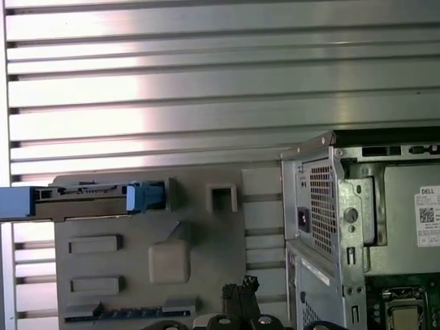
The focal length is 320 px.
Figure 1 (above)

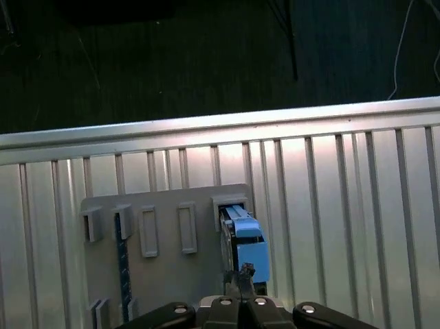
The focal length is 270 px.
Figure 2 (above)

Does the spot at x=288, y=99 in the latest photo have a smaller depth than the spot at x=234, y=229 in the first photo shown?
no
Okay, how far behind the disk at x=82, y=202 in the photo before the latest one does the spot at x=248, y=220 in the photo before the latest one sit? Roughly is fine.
approximately 16cm
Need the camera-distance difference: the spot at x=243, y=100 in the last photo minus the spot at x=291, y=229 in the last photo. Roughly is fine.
approximately 80cm
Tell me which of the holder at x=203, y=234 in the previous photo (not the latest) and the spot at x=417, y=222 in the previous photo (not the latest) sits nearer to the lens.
the spot at x=417, y=222 in the previous photo (not the latest)
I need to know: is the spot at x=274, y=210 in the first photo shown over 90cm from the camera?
no
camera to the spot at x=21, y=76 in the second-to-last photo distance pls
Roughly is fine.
approximately 38cm
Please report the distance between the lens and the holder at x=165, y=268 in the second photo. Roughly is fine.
approximately 33cm
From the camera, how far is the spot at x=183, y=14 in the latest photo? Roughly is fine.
approximately 115cm
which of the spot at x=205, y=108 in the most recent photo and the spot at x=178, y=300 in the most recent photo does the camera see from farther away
the spot at x=205, y=108 in the most recent photo
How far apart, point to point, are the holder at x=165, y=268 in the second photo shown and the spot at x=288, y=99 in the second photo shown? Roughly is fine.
approximately 99cm
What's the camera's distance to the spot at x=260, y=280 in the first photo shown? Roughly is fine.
approximately 37cm
